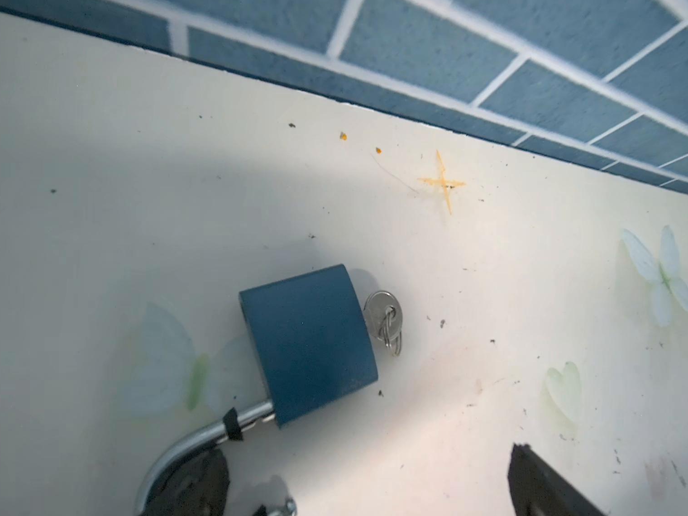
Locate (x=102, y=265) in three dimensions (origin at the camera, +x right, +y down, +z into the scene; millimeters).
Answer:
(-77, 3, 104)

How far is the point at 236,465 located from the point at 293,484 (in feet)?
0.069

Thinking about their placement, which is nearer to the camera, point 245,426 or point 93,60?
point 245,426

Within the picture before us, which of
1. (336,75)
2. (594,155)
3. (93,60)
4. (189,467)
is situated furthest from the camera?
(594,155)

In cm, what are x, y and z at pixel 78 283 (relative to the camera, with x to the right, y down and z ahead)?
(-8.1, 0.8, 10.0)

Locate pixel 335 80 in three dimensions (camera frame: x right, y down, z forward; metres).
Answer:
(-0.004, -0.081, 0.160)

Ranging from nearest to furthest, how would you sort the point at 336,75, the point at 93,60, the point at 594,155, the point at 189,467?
the point at 189,467, the point at 93,60, the point at 336,75, the point at 594,155

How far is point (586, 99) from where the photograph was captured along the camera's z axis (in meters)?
0.188

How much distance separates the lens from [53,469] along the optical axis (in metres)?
0.085

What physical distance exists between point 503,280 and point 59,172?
0.201 m

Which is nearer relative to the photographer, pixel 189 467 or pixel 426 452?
pixel 189 467

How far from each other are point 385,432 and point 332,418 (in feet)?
0.080

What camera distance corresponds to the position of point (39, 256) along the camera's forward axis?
0.099 m

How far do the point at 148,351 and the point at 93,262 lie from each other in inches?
1.25

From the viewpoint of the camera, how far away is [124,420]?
9.3cm

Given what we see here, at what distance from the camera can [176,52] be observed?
0.141 metres

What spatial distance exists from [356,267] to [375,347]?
0.034 meters

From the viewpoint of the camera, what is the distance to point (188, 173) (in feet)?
0.405

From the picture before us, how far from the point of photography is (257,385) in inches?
4.28

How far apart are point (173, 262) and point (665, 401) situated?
0.336 metres

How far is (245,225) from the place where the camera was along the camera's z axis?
0.125 metres

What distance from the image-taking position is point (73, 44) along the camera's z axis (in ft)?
0.405

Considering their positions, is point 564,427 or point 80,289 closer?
point 80,289
